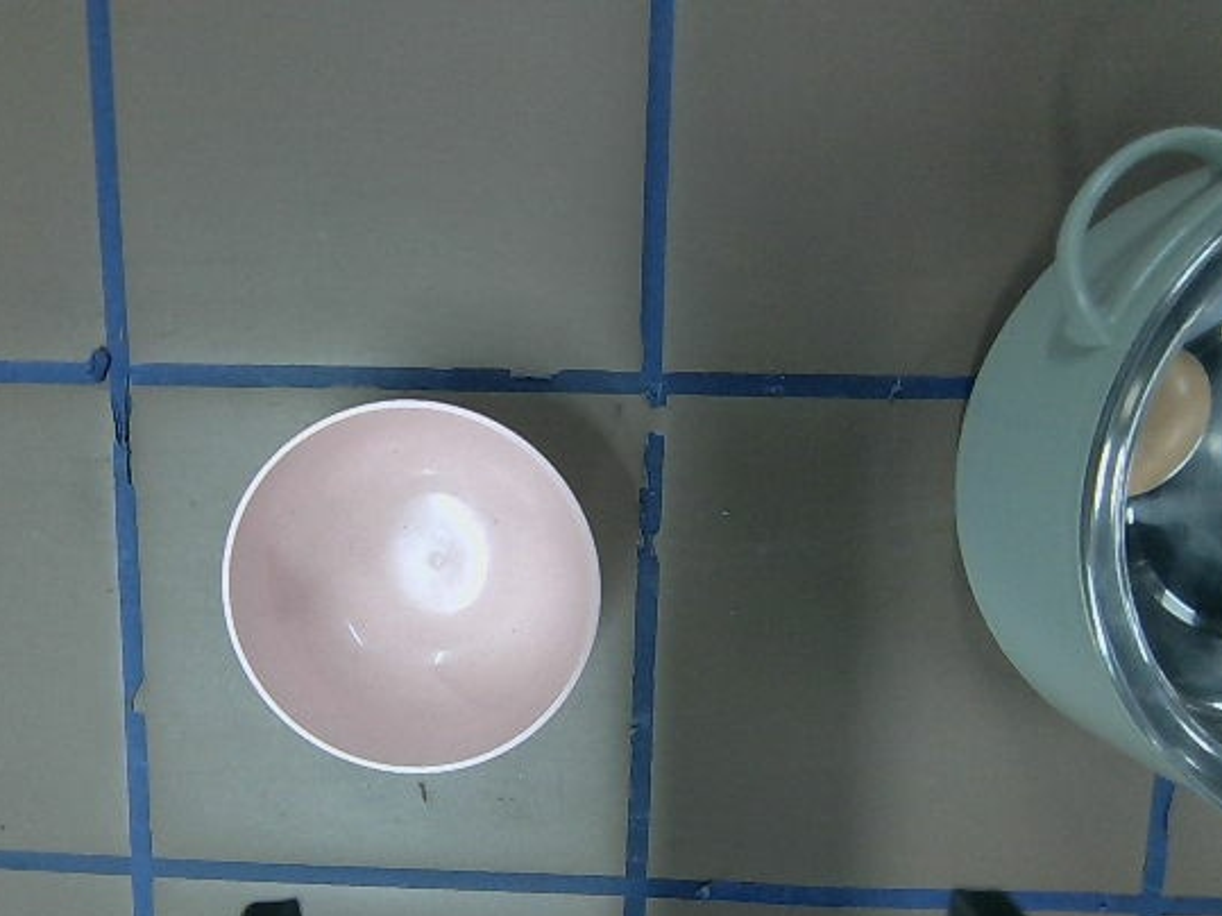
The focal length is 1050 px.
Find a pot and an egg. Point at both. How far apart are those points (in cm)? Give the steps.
Pot: pixel (1112, 590), depth: about 33.3 cm
Egg: pixel (1177, 418), depth: about 37.3 cm
Gap across the image: about 7.5 cm
Depth gap = 37.3 - 33.3 = 4.0 cm
Total distance = sqrt(gap across the image^2 + depth gap^2) = sqrt(7.5^2 + 4.0^2) = 8.5 cm
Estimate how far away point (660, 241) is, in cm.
45.0
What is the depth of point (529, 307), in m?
0.457
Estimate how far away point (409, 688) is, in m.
0.463
